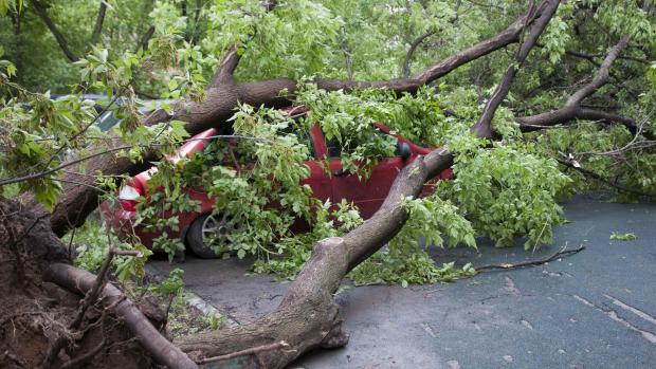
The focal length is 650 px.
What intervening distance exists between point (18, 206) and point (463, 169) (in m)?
4.98

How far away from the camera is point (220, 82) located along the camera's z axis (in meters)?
7.43

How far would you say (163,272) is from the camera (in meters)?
7.14

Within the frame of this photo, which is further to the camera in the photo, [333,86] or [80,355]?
[333,86]

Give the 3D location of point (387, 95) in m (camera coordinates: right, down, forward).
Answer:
(0.80, -1.19, 8.65)

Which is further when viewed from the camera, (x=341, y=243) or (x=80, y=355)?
(x=341, y=243)

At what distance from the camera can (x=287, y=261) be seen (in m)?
7.09

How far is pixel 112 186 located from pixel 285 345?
2228 mm

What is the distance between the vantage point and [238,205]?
7066mm

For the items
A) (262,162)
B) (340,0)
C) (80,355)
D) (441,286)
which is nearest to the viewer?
(80,355)

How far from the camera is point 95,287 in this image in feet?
10.3

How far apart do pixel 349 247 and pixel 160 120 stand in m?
2.29

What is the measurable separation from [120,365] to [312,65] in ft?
18.5

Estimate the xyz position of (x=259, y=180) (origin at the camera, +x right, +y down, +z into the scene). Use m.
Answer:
(-0.76, -0.05, 7.19)

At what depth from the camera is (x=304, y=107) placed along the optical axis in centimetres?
764

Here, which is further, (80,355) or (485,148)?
(485,148)

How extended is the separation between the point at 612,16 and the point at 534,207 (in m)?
4.27

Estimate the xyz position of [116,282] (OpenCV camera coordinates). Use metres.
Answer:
(-1.34, 0.63, 4.11)

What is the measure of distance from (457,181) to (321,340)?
11.4 ft

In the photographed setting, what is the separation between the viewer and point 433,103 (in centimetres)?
852

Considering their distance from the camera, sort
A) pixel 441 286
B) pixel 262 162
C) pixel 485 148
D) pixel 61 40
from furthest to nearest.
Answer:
1. pixel 61 40
2. pixel 485 148
3. pixel 441 286
4. pixel 262 162

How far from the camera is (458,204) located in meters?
8.30

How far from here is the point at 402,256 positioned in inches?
273
